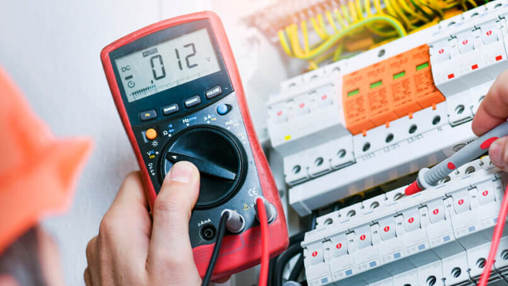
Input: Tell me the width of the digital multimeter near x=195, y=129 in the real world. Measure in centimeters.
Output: 8.5
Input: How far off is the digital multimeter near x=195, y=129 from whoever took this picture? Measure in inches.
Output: 26.2
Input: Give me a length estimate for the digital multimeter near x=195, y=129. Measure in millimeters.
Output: 184
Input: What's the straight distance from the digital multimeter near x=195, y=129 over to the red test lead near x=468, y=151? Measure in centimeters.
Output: 19.3
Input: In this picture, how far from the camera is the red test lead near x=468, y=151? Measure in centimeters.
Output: 60.4
